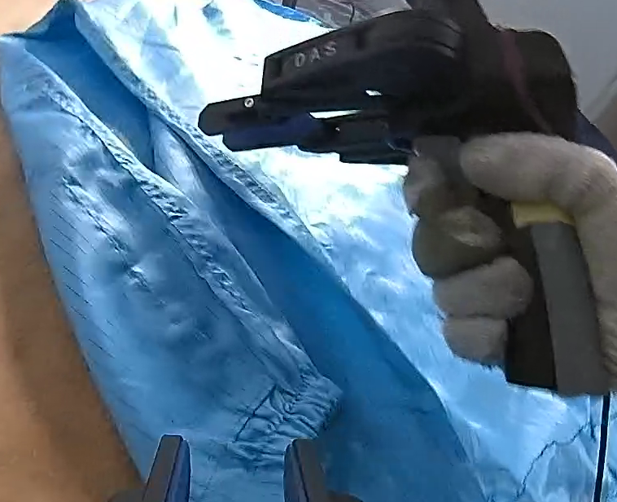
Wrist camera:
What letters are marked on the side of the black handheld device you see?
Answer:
The letters "DAS" are marked on its side in a light colour.
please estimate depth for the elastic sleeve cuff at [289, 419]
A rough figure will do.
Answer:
0.19 m
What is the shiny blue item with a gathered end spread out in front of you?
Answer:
A blue garment with a sleeve
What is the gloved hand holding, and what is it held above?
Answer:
The gloved hand is holding a black gripper-like device above the shiny blue fabric.
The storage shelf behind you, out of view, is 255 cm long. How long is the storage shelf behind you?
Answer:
255 cm
